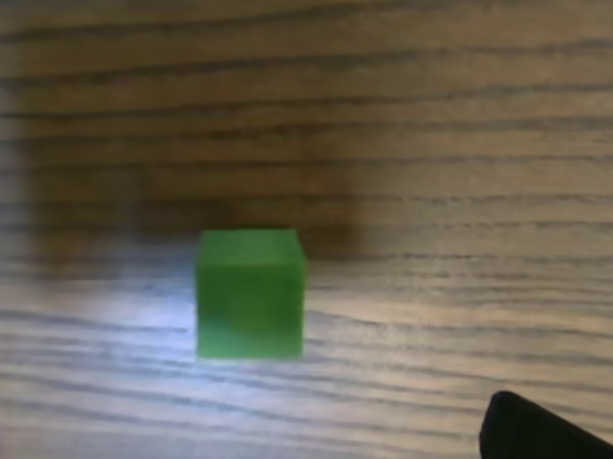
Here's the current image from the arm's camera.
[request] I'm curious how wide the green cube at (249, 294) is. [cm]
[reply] Approximately 2.6 centimeters.
